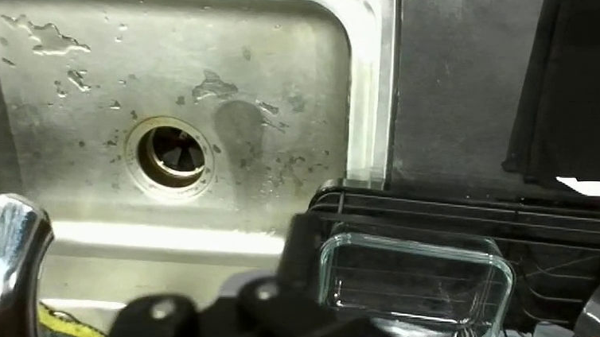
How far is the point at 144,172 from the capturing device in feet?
2.60

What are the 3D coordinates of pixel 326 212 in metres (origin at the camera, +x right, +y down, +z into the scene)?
(0.025, 0.041, 0.542)

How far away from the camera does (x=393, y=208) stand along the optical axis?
1.799 ft

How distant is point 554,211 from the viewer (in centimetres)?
53.5

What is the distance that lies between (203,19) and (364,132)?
0.24 meters

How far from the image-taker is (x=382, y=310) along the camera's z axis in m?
0.57

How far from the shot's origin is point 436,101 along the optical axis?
55.0 centimetres

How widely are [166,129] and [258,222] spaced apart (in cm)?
16.6

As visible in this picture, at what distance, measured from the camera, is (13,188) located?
0.82 m

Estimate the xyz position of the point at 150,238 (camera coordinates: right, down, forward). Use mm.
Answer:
(-194, 93, 794)

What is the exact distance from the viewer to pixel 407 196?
0.55 metres

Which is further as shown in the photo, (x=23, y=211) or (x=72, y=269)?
(x=72, y=269)

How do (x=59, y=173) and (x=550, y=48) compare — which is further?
(x=59, y=173)

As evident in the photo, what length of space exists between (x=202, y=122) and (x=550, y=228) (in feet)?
1.41

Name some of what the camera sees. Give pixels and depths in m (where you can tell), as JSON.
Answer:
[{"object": "sink", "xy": [372, 90], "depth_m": 0.554}, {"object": "black dish rack", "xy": [570, 230], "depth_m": 0.531}, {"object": "clear glass container", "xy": [419, 296]}]

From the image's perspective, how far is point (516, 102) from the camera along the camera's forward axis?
1.757ft

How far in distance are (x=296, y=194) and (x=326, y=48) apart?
7.71 inches

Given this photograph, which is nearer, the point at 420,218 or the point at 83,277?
the point at 420,218
